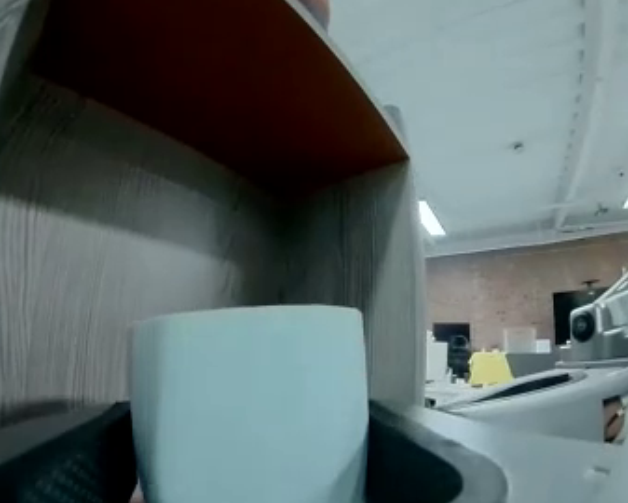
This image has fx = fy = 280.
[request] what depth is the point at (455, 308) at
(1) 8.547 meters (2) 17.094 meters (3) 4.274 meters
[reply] (3)
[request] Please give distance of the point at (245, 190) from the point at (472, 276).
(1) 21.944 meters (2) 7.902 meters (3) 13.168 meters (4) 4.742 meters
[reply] (4)
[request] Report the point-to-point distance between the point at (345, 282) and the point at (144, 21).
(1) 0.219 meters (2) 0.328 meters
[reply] (1)
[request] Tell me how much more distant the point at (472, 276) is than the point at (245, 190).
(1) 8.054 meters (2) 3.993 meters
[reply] (2)
